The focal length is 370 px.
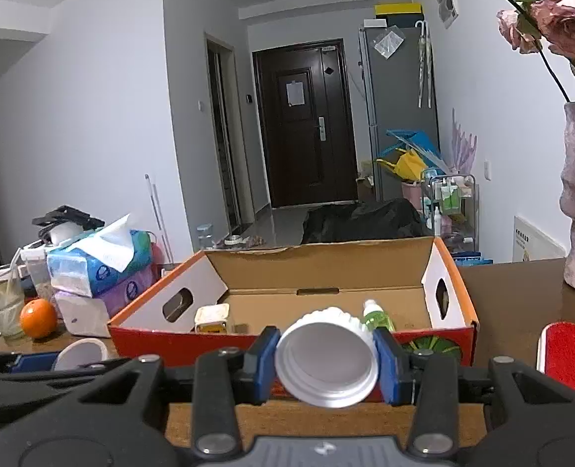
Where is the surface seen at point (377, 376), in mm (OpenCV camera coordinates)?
(30, 49, 117)

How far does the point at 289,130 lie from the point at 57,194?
2.878 meters

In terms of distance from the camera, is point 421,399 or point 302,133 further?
point 302,133

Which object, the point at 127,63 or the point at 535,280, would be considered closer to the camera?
the point at 535,280

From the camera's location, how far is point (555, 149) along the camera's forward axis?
87.2 centimetres

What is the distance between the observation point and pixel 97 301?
16.98 inches

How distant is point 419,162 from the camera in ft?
7.831

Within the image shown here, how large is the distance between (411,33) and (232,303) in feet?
9.225

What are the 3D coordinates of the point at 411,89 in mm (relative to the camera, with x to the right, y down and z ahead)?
(952, -1150, 2655)

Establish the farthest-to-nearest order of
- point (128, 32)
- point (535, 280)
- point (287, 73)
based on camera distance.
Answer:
point (287, 73) > point (128, 32) > point (535, 280)

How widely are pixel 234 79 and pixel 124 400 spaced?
4.312 m

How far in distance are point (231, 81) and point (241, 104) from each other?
1.046ft

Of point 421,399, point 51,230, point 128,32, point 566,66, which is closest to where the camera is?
point 421,399

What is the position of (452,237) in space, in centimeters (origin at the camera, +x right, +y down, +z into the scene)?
(89.4, 1.8, 187.6)

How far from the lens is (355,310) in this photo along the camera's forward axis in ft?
1.442

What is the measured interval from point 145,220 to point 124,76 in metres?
1.197

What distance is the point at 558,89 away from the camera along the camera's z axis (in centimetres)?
78.5

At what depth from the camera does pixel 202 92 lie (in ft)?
10.414

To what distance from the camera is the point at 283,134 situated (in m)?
4.627

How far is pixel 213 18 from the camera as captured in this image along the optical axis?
3364 millimetres

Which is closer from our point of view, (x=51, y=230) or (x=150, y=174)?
(x=51, y=230)

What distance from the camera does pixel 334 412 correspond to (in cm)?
27.2

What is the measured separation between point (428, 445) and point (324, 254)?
434 millimetres
